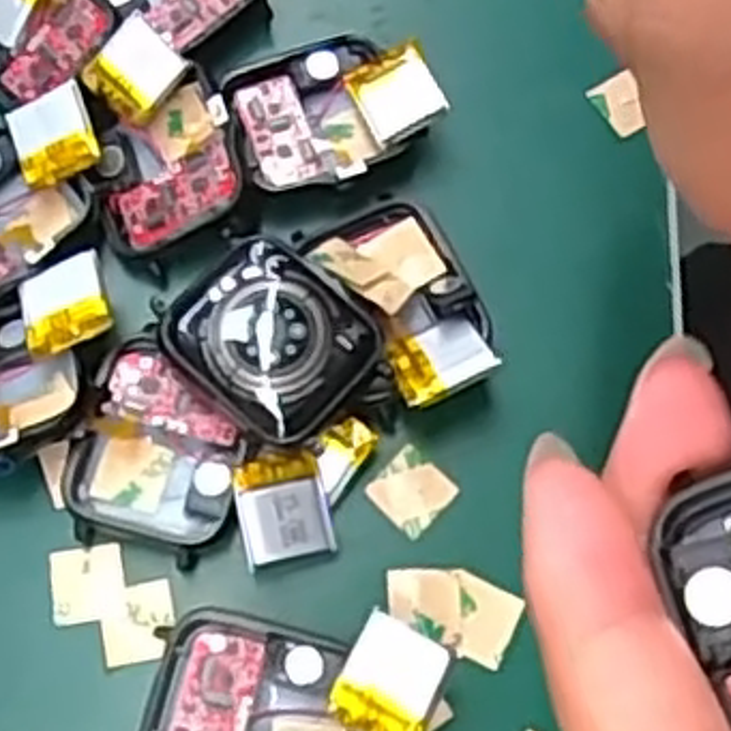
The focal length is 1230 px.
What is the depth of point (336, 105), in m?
0.289
